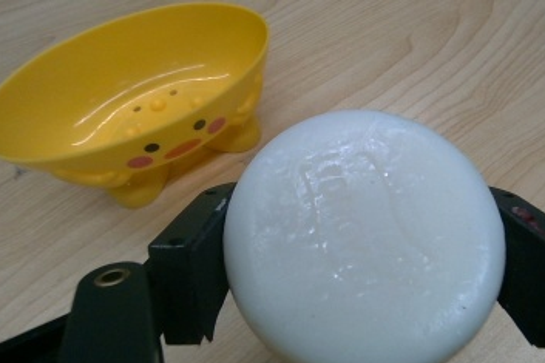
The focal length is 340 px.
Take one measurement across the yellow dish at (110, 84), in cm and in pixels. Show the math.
Real span ≈ 11.1 cm
Edges: (20, 165), (267, 41)
Span in the image = sqrt((267 - 20)^2 + (165 - 41)^2) = 276 px
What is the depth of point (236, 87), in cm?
14.3
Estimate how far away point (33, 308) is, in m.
0.152
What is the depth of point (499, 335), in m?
0.147
